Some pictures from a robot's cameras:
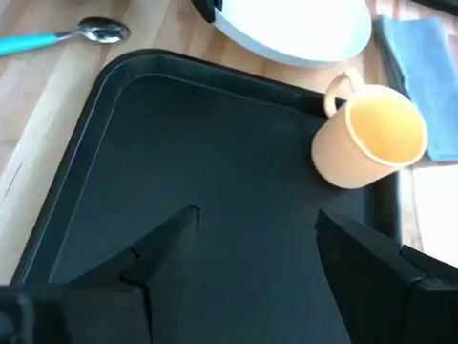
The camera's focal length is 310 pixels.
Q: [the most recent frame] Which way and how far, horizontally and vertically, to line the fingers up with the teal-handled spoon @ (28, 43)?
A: left 23.5 cm; up 6.8 cm
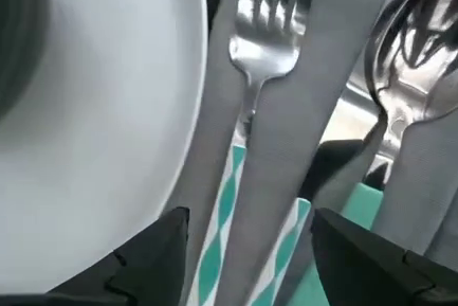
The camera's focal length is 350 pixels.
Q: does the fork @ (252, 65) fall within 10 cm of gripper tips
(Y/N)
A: Y
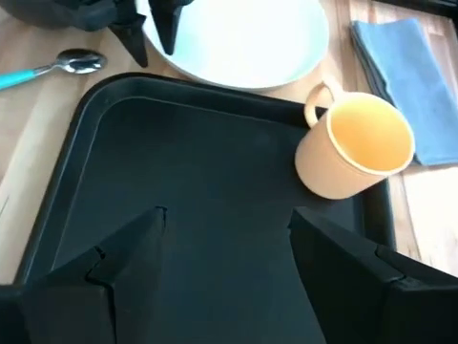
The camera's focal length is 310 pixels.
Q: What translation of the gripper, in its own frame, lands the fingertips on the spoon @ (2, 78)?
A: left 23.7 cm; up 3.1 cm; forward 26.1 cm
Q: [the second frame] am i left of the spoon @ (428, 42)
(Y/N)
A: Y
